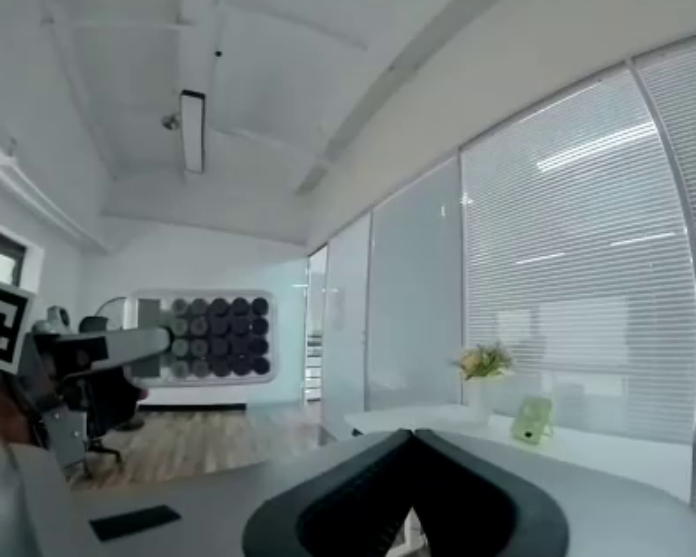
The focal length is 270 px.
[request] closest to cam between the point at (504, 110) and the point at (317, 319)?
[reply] The point at (504, 110), by the look of it.
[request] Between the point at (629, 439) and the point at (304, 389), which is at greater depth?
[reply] The point at (304, 389).
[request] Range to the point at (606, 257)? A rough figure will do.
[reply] I'd estimate 67 centimeters.
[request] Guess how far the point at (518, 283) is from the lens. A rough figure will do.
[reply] Approximately 101 centimeters.
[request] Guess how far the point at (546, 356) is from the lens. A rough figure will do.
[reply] 84 centimeters or so.
